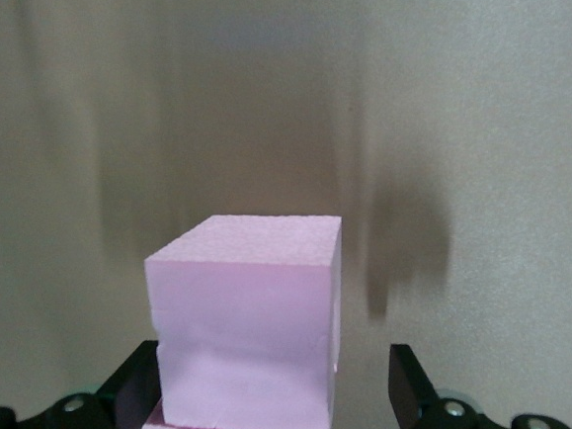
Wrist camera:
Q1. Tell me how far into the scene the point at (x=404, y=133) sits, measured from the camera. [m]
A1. 0.151 metres

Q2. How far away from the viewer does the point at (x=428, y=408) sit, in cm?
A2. 10.8 centimetres

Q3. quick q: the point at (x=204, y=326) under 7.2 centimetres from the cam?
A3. no

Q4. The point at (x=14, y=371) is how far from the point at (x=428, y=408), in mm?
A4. 243 millimetres

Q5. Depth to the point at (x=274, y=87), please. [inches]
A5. 6.3 inches

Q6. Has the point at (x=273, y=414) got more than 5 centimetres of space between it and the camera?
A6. yes

